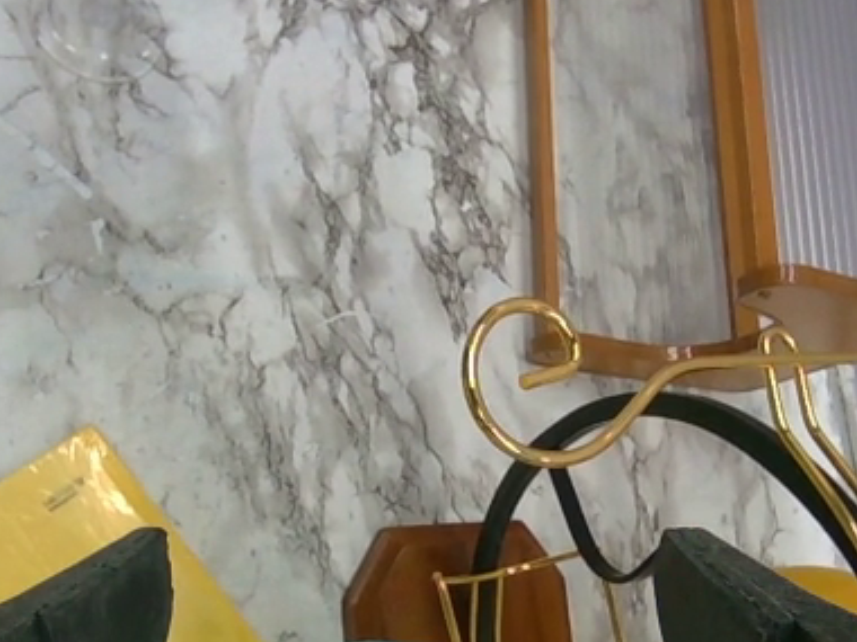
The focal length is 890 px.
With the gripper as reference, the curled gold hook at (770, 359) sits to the right.
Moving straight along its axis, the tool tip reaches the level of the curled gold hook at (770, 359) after 12.5cm.
